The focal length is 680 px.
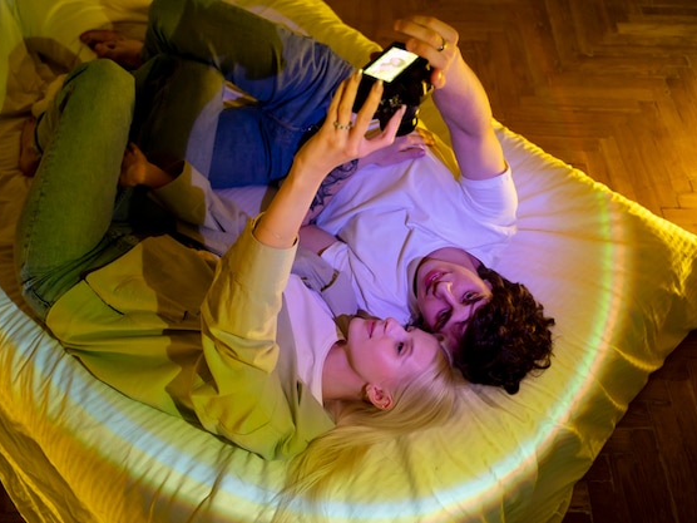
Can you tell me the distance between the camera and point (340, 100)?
0.81 meters

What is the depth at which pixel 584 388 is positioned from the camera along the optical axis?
1248 mm

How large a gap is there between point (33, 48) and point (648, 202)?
161cm

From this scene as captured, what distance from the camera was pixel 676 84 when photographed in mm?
2102

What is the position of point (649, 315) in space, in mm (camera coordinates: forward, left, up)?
(1345, -596, -106)

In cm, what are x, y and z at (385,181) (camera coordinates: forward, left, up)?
(137, -7, 16)

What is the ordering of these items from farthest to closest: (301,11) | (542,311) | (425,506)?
1. (301,11)
2. (542,311)
3. (425,506)

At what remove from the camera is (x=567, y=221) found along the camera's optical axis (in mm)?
1443

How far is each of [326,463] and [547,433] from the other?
398mm

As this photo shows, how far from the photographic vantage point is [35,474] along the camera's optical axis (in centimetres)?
131

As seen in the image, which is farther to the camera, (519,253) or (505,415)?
(519,253)

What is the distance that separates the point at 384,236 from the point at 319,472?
46 cm

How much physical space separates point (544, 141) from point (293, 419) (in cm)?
127

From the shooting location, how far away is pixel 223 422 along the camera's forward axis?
976 millimetres

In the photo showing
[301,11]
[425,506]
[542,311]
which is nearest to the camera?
[425,506]

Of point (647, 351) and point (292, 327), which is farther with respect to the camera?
point (647, 351)

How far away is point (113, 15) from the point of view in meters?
1.68

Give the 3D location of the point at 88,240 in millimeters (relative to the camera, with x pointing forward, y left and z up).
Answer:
(1179, 448, 37)

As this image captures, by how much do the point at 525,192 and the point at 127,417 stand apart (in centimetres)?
93

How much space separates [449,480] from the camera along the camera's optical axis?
1.08 meters

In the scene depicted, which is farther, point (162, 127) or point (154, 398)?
point (162, 127)

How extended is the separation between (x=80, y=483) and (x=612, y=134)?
5.39 ft

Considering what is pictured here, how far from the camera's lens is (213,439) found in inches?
44.5
